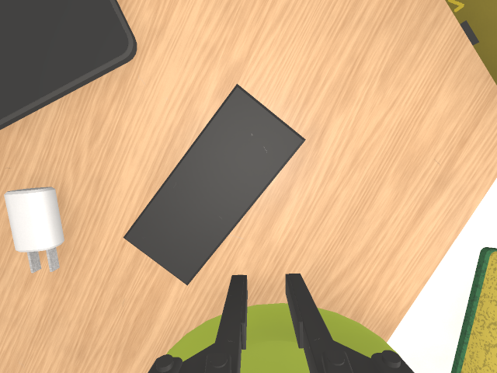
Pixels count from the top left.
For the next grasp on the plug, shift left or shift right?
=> left
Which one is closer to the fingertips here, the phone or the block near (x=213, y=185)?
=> block
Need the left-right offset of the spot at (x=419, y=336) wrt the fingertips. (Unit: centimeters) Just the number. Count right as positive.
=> 10.8
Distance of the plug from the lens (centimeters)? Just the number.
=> 15.5
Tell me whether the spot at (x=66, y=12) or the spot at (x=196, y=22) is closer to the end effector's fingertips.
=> spot at (x=196, y=22)
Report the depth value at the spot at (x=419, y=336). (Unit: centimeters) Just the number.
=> 17.6
